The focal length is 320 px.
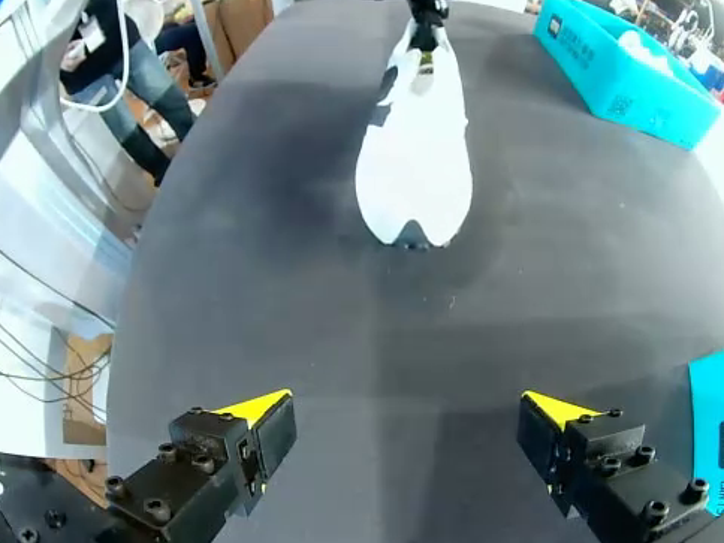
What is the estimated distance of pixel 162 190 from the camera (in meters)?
0.35

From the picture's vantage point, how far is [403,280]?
0.27 meters

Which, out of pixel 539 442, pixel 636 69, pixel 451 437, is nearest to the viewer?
pixel 539 442

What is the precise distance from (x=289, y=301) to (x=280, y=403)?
6.92 inches

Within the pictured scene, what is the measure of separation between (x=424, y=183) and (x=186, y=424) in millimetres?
218

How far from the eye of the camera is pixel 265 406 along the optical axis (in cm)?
9.5

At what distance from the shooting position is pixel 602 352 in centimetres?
22.3

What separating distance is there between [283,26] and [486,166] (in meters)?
0.63

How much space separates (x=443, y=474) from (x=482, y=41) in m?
0.71

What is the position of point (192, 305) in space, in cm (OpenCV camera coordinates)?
(-16.9, 3.2, 27.7)

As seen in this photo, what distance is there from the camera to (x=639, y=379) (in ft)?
0.67

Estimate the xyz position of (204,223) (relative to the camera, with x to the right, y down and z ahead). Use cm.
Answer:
(-17.8, -5.4, 31.8)

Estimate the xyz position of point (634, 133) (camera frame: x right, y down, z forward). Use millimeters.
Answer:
(465, -255, 356)

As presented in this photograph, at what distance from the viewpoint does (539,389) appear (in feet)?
0.72

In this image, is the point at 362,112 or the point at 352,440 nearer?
the point at 352,440

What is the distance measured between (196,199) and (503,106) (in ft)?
1.39

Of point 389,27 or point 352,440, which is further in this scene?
point 389,27

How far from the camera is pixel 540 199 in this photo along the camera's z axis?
29.9 centimetres

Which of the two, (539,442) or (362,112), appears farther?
(362,112)

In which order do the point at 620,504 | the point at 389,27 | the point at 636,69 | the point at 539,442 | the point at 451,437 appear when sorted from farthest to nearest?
the point at 389,27, the point at 636,69, the point at 451,437, the point at 539,442, the point at 620,504

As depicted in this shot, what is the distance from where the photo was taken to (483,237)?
0.28 m

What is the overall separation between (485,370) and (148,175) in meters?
1.86

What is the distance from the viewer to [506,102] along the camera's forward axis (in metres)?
0.38
